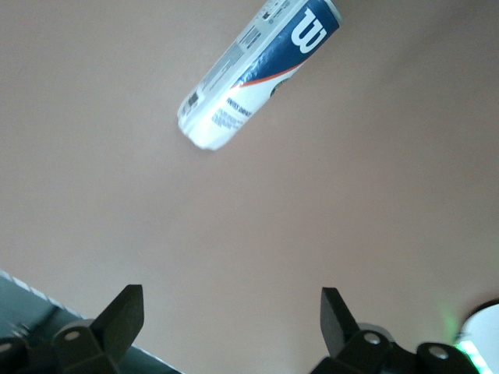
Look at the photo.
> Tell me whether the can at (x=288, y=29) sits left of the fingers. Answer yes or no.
no
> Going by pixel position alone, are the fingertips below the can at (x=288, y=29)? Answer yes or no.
yes
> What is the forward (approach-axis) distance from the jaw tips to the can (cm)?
15.2 cm
